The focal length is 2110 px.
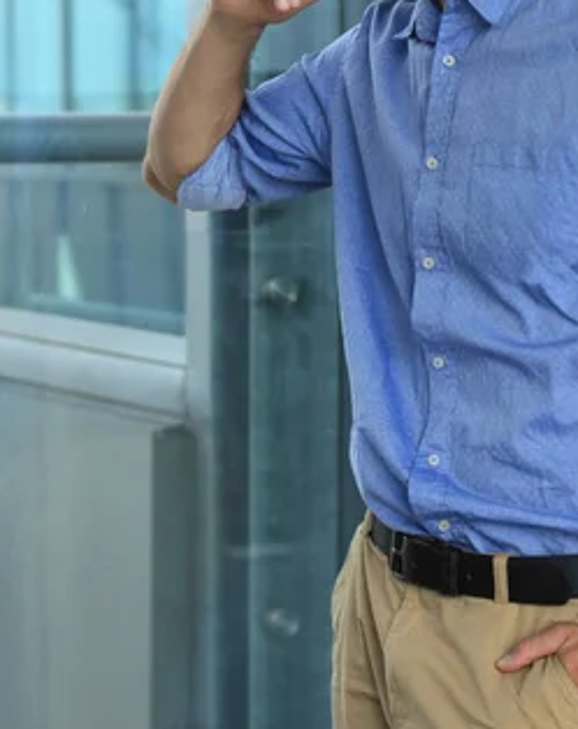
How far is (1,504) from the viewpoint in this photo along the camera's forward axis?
2.51m

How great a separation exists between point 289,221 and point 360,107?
64cm

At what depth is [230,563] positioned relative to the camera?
8.65 ft

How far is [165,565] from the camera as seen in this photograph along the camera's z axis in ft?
8.51

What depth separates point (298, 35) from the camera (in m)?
2.60

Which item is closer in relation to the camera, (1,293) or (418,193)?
(418,193)

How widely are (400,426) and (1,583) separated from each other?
773 mm

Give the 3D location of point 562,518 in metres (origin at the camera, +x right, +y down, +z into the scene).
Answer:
(0.23, 0.13, 1.79)

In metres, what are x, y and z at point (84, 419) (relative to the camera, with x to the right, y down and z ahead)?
(-0.24, 0.06, 2.52)

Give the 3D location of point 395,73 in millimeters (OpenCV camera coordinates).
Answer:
(99, -271, 1957)

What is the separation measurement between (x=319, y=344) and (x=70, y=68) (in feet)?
1.53

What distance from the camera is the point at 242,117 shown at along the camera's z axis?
209cm

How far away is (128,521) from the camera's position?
256 cm

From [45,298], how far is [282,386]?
12.9 inches

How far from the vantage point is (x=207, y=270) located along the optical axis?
258 centimetres

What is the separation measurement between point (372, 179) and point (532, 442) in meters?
0.32

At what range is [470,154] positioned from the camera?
1822 millimetres

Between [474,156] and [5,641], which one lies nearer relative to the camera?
[474,156]

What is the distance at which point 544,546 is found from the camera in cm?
181

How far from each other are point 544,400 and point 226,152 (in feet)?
1.57
